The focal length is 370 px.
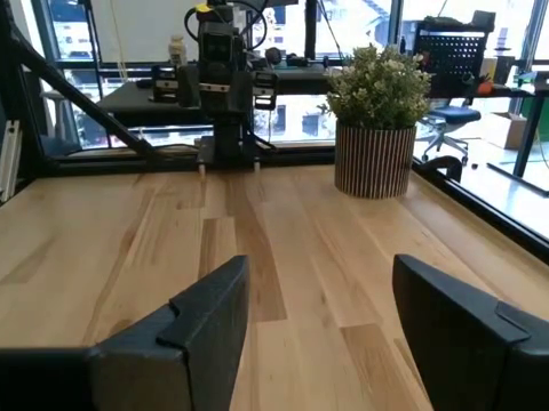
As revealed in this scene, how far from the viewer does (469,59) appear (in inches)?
86.02

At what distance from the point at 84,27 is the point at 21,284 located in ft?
11.584

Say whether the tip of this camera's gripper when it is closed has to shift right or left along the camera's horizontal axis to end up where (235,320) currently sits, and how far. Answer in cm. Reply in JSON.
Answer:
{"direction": "left", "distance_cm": 2.5}

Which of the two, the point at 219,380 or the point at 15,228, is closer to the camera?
the point at 219,380

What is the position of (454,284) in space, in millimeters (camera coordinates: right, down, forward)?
(41, 18, 81)

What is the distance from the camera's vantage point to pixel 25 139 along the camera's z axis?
2.268 ft

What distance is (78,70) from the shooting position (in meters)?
3.324

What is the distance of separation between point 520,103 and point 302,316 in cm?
416.0

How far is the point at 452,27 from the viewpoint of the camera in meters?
2.127

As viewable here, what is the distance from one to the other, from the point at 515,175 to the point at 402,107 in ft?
10.295

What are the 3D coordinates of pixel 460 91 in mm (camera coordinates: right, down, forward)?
(1152, -705, 2236)

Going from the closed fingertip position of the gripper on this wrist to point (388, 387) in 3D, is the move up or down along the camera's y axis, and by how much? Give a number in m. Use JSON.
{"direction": "down", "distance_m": 0.122}

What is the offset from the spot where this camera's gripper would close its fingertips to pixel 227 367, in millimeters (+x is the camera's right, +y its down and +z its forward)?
(-26, 16, -27)

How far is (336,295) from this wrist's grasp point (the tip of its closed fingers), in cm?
29.1

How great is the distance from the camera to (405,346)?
1.040ft

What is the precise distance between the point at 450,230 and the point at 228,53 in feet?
1.346

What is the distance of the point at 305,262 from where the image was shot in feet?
1.453

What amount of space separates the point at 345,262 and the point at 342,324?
0.109m

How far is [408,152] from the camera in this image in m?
0.591

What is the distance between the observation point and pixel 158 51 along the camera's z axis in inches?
120.44

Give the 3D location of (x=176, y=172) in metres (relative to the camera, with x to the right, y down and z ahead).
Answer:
(-0.193, -0.065, 0.744)

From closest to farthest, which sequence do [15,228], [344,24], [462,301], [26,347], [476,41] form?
1. [462,301]
2. [26,347]
3. [15,228]
4. [476,41]
5. [344,24]

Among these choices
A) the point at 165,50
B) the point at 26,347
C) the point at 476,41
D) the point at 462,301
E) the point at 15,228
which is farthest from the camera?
the point at 165,50

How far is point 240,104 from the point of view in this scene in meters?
0.568

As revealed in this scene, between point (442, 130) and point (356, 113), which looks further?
point (442, 130)

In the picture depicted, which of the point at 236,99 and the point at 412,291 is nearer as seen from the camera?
the point at 412,291

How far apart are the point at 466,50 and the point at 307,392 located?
2.445m
